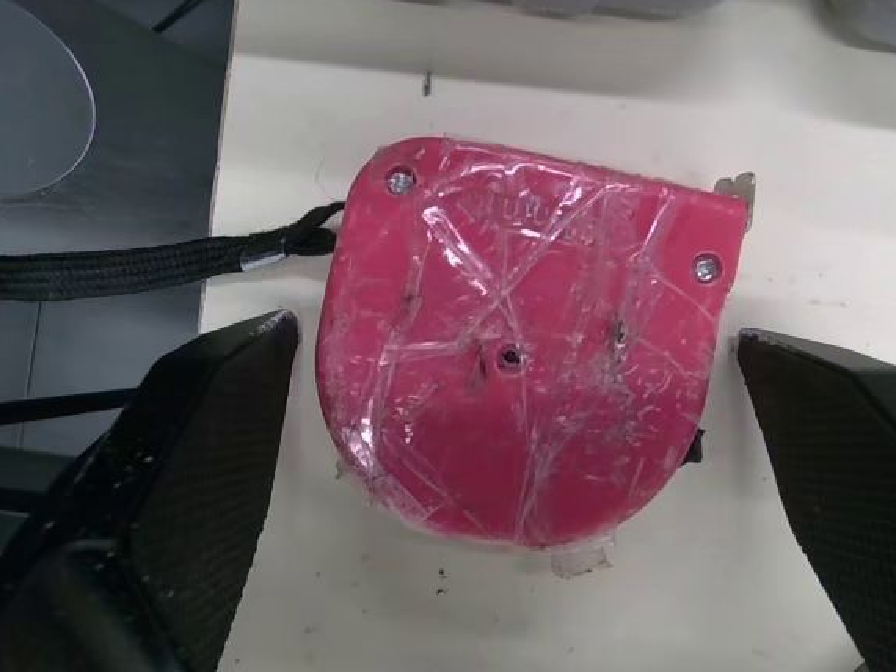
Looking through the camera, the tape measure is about 9 centimetres away.
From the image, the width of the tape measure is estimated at 6 centimetres.
